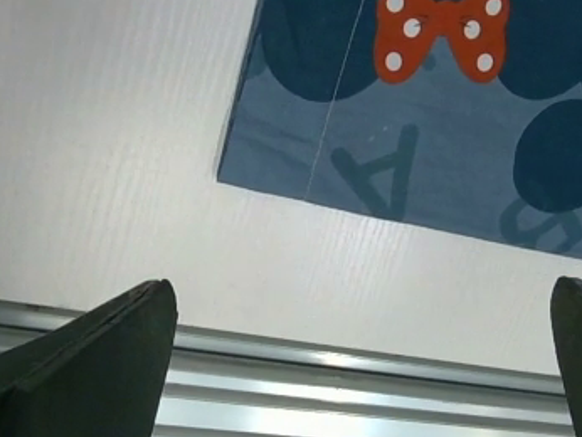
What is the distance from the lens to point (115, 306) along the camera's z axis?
0.422 ft

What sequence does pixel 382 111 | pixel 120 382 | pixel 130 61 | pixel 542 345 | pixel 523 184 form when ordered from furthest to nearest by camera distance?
pixel 542 345 → pixel 523 184 → pixel 382 111 → pixel 130 61 → pixel 120 382

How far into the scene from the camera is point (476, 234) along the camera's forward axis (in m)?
0.395

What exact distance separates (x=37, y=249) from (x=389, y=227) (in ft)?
0.628

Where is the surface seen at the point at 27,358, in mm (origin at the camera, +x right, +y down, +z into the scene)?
(-39, 21, 102)

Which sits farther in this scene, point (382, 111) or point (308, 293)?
point (308, 293)

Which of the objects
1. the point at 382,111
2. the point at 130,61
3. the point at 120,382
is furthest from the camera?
the point at 382,111

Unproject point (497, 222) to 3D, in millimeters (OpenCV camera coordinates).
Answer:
(127, 3, 394)

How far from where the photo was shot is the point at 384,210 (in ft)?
1.238

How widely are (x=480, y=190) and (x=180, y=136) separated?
17.5 cm

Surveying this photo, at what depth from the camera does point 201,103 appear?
1.113 ft

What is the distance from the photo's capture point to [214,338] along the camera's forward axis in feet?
1.287

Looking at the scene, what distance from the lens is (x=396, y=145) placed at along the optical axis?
36.4 cm

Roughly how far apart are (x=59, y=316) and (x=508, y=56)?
0.941 ft

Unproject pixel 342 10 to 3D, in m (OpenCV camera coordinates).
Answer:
(0.026, -0.106, 0.332)

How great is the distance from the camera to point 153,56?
327mm

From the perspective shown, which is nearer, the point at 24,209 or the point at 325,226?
the point at 24,209

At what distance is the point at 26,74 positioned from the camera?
321mm

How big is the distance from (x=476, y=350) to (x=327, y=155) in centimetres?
17.6

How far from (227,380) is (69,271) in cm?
11.3

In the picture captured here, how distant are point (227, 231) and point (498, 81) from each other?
0.173m

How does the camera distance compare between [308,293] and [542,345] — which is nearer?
[308,293]

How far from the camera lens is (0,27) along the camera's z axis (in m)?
0.312
